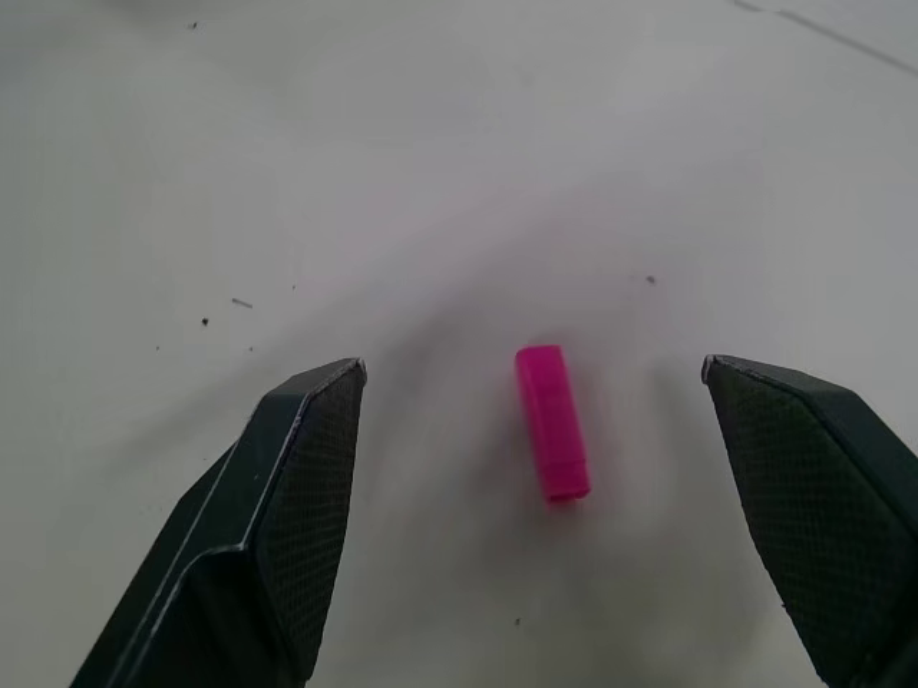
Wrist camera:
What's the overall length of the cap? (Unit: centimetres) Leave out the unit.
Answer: 3.4
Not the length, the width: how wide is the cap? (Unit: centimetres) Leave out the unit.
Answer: 1.1
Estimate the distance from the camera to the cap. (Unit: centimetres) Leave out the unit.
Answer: 11.7
